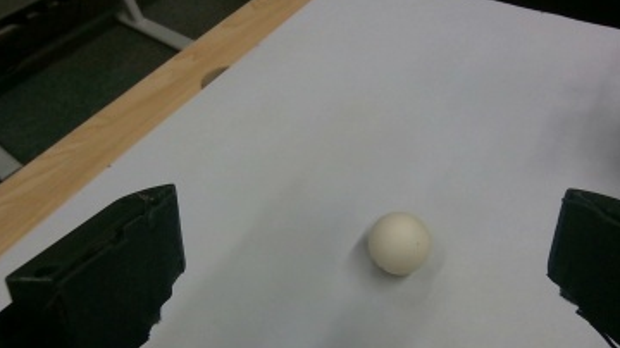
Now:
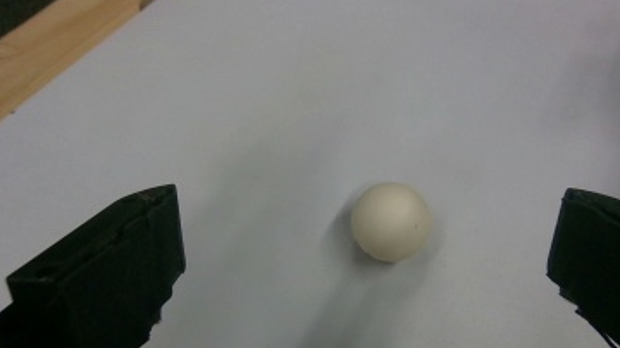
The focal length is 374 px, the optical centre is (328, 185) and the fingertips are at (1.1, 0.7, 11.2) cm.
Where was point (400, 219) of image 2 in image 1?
[405, 238]
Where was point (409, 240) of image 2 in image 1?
[413, 255]
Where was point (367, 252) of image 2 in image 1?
[381, 267]
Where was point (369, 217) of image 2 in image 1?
[380, 238]
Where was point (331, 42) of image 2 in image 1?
[354, 105]
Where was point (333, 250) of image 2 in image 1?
[354, 268]
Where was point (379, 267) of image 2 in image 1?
[392, 281]
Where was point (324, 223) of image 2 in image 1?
[347, 246]
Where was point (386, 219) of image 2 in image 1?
[393, 238]
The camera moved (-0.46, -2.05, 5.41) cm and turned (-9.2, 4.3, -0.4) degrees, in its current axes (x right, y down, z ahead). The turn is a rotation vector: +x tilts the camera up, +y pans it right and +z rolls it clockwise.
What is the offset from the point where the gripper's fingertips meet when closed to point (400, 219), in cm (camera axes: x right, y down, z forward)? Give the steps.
Match in image 1: (405, 238)
Lens distortion: small
Without the rotation = (405, 238) rotated by (9.2, -4.3, 0.4) degrees = (375, 178)
Disparity in y = 178 - 219 = -41 px
Pixels from centre = 178 - 185 = -7 px
Depth = (focal length · move down - pixels from centre · move ahead) / disparity = (374 · (-2.05) - (-7) · 5.41) / (-41) = (-766.7 - (-37.87)) / (-41) = -728.83 / (-41) = 17.8 cm
Right of the camera = (x - centre x) · depth / focal length = (400 - 328) · 17.8 / 374 = 3.4 cm
Down from the camera = (y - centre y) · depth / focal length = (219 - 185) · 17.8 / 374 = 1.6 cm
From the fingertips = (right, down, depth) - fingertips = (3.4, 1.6, 17.8) - (1.1, 0.7, 11.2) = (2.3, 0.9, 6.6) cm
Would the fingertips close on that exact spot? no
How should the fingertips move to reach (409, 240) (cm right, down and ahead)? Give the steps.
Match in image 1: (413, 255)
Lens distortion: small
Without the rotation = (413, 255) rotated by (9.2, -4.3, 0.4) degrees = (382, 194)
Disparity in y = 194 - 240 = -46 px
Pixels from centre = 194 - 185 = 9 px
Depth = (focal length · move down - pixels from centre · move ahead) / disparity = (374 · (-2.05) - 9 · 5.41) / (-46) = (-766.7 - 48.69) / (-46) = -815.39 / (-46) = 17.7 cm
Right of the camera = (x - centre x) · depth / focal length = (409 - 328) · 17.7 / 374 = 3.8 cm
Down from the camera = (y - centre y) · depth / focal length = (240 - 185) · 17.7 / 374 = 2.6 cm
From the fingertips = (right, down, depth) - fingertips = (3.8, 2.6, 17.7) - (1.1, 0.7, 11.2) = (2.7, 1.9, 6.5) cm
Would the fingertips close on that exact spot? no
